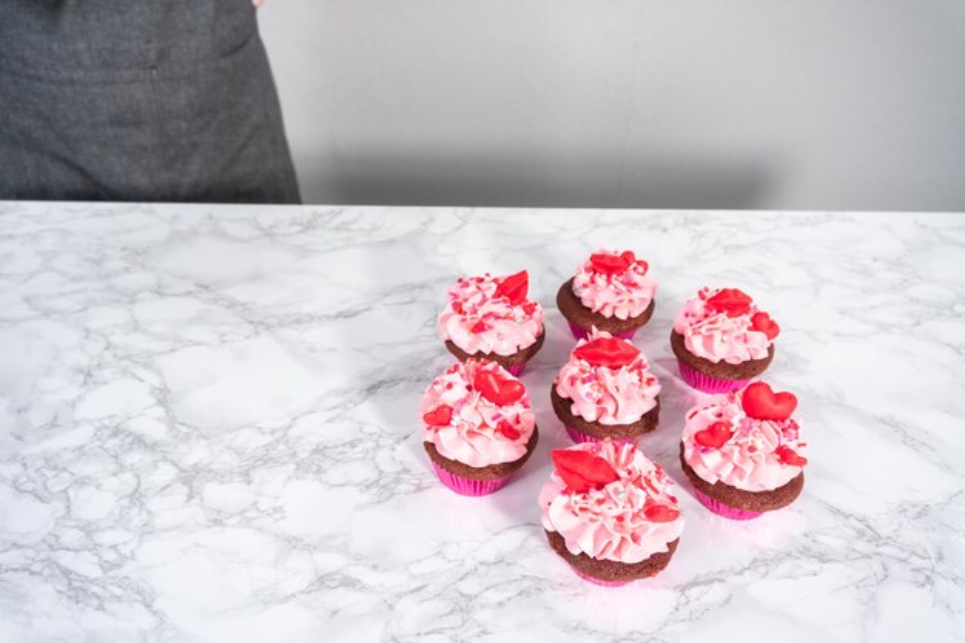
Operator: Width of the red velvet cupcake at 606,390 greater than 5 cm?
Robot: Yes
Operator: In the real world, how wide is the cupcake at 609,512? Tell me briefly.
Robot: Somewhere near 7.2 cm.
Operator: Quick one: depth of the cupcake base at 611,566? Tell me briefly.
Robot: Around 70.4 cm.
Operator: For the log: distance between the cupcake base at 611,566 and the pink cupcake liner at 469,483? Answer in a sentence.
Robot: They're about 10.4 cm apart.
